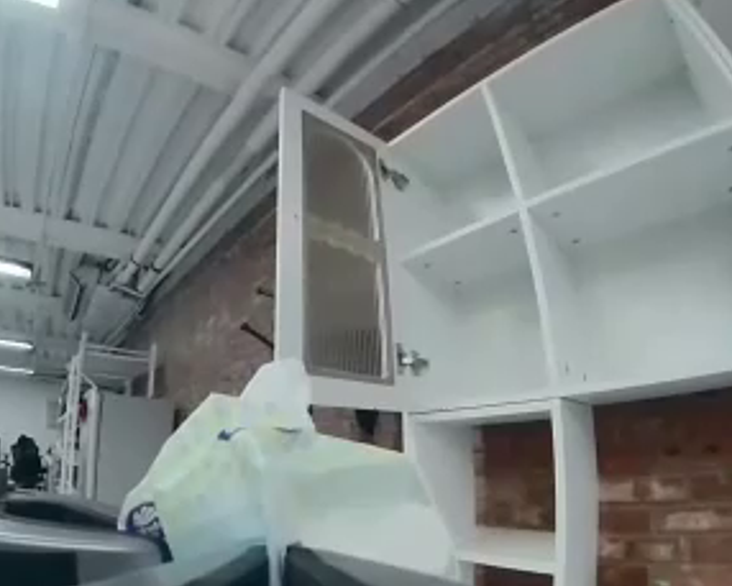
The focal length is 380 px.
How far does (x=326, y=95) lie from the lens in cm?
159.4

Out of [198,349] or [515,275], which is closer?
[515,275]

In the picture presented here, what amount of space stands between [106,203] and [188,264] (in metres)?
0.831

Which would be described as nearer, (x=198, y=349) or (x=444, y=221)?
(x=444, y=221)

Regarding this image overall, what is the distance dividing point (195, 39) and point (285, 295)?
1.576 meters

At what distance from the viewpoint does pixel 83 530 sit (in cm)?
11.2

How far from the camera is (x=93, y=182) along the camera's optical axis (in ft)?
7.714

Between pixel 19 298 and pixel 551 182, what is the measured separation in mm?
4605

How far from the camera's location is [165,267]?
8.931 ft

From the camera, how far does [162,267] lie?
2721 millimetres

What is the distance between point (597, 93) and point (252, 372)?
5.563ft

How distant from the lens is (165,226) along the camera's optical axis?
89.93 inches

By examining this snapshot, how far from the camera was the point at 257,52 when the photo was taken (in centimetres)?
170.9

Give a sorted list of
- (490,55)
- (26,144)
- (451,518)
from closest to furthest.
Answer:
(451,518) < (490,55) < (26,144)

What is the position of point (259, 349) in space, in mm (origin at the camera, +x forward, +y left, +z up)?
(1809, 512, -269)

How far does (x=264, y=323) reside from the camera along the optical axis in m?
1.835

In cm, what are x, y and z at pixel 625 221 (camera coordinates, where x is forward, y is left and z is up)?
(71.4, -50.0, 14.8)
